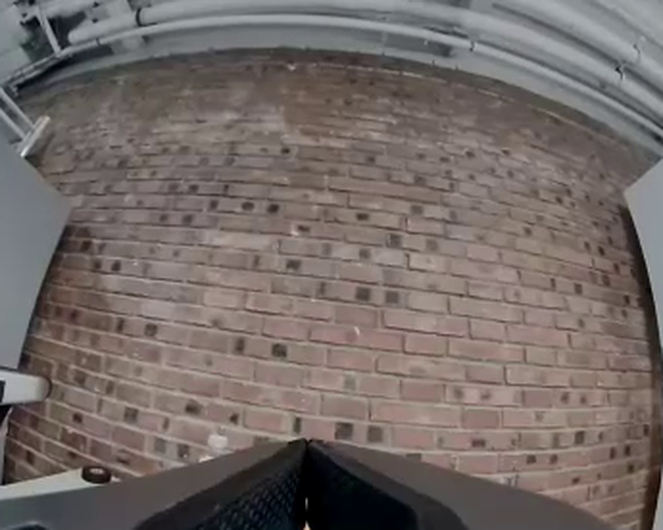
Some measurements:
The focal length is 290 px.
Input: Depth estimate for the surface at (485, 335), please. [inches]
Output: Roughly 29.6 inches from the viewpoint.
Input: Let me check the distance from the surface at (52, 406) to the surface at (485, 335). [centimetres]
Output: It comes to 129.4 centimetres.
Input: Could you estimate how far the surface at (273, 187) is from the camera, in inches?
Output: It's about 36.0 inches away.
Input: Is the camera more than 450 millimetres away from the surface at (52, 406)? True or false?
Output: True
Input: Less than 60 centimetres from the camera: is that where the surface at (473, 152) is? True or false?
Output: False
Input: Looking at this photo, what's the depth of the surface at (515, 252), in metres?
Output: That's 0.869 metres.
